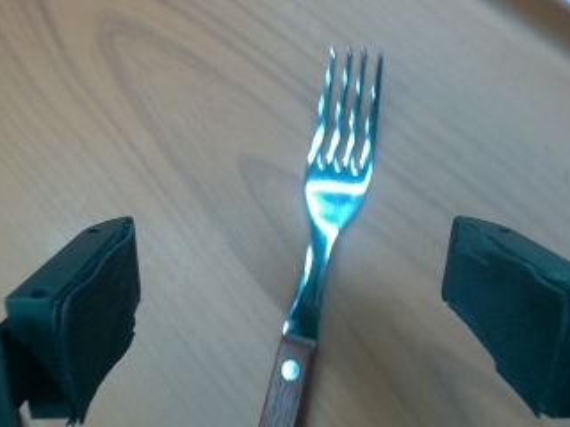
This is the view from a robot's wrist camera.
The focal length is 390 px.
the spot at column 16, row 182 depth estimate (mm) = 178
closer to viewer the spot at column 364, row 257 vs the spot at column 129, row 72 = spot at column 364, row 257
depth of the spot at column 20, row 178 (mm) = 178
